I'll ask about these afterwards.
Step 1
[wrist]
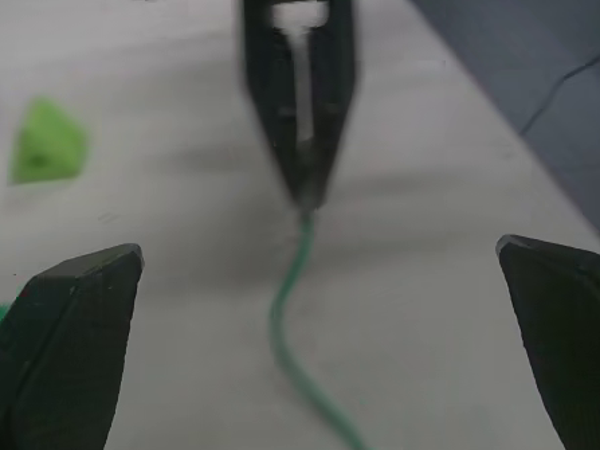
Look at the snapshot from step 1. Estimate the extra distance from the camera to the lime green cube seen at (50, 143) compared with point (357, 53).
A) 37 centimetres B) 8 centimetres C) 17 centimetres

B

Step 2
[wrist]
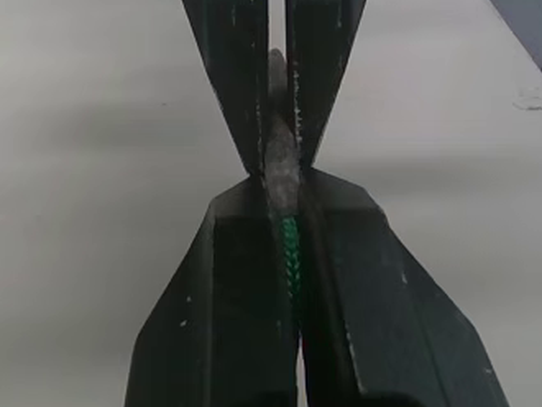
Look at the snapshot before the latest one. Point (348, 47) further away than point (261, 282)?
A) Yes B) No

B

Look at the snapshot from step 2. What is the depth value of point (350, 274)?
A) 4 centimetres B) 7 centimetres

B

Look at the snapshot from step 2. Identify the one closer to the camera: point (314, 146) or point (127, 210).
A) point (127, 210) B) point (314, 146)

B

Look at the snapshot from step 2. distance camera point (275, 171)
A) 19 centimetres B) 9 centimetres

B

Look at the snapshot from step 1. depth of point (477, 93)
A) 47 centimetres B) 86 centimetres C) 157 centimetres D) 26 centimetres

D

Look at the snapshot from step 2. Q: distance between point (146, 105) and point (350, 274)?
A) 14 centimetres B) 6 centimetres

A

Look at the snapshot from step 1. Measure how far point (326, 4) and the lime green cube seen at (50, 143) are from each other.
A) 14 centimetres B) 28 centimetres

A

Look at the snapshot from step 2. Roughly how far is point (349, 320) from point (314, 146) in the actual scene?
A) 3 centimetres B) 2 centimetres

A

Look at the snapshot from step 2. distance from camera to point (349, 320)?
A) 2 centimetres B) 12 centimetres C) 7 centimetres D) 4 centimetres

C

